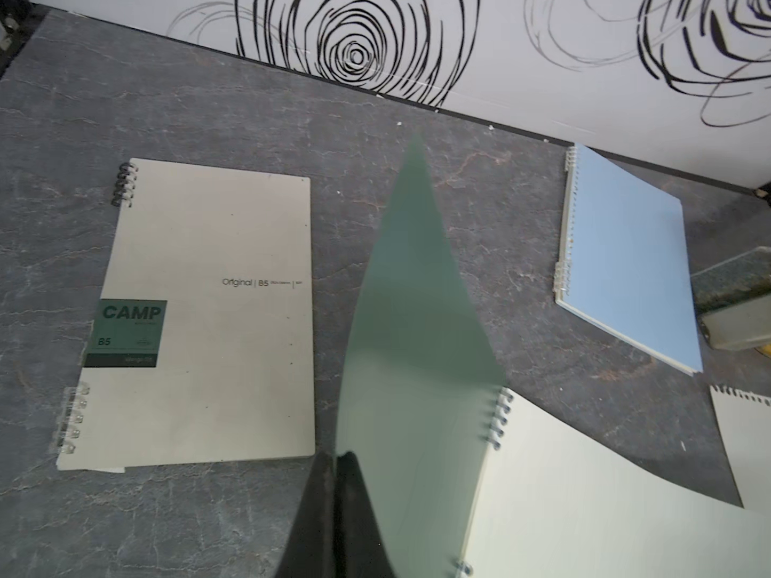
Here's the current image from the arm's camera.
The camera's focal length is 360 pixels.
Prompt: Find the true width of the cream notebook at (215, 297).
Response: 18.5 centimetres.

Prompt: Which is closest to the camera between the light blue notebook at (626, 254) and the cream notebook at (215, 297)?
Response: The cream notebook.

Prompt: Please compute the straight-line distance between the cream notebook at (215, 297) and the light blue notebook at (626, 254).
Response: 51.3 centimetres.

